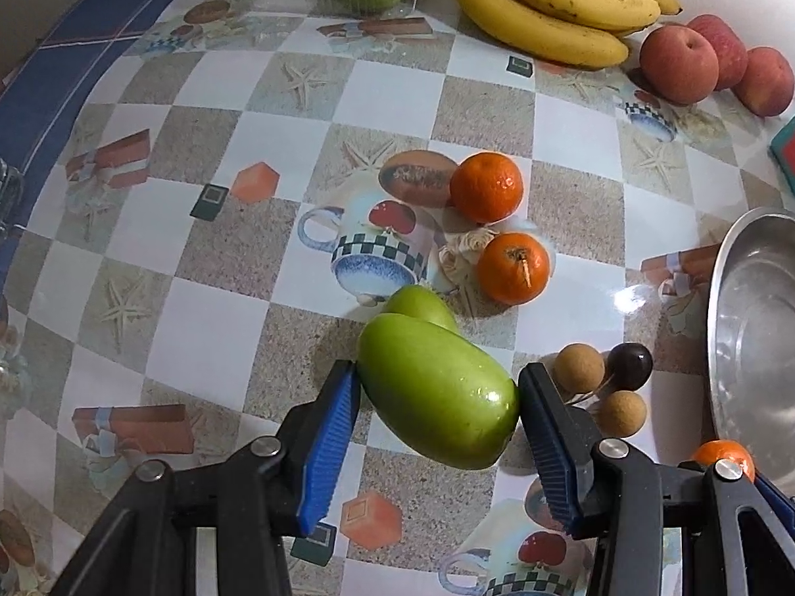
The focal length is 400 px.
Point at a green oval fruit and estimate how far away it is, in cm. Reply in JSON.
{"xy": [444, 395], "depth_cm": 10.3}
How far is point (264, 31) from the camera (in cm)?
28.2
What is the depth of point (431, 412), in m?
0.103
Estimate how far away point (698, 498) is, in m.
0.061
